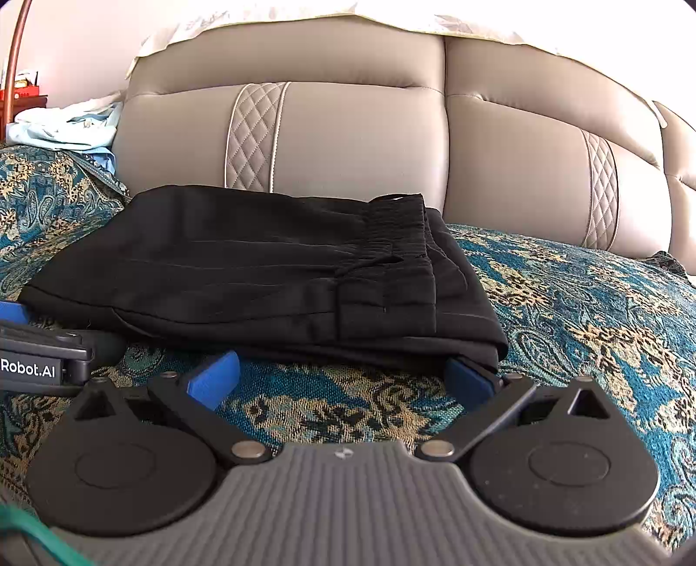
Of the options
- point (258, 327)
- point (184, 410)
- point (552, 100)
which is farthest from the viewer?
point (552, 100)

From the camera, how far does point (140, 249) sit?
0.201 metres

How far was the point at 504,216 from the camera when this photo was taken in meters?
0.524

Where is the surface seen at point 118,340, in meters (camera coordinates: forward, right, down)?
(0.140, -0.120, 0.034)

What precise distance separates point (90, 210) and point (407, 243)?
0.577 meters

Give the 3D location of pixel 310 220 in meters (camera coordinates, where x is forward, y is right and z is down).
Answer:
(0.256, -0.028, -0.044)

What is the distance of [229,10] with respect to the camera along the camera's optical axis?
1.629 feet

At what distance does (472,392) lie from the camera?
0.098 m

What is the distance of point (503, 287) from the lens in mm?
245

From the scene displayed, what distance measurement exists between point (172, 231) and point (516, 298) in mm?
283

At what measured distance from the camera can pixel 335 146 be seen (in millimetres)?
504

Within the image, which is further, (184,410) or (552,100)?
(552,100)

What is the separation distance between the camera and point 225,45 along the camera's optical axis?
1.640 ft

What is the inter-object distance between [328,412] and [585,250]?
0.463 metres

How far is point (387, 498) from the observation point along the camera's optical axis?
0.144 ft

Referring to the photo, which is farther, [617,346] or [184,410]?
[617,346]

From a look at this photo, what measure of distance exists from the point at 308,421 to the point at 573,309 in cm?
22.1

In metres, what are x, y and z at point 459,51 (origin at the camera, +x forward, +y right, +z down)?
(0.518, 0.230, -0.456)

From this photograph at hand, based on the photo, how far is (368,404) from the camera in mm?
137

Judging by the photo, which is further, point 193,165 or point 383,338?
point 193,165

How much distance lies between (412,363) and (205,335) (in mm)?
99

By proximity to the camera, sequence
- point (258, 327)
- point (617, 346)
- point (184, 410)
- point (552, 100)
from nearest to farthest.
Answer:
1. point (184, 410)
2. point (258, 327)
3. point (617, 346)
4. point (552, 100)

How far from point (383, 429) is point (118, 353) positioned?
136 mm
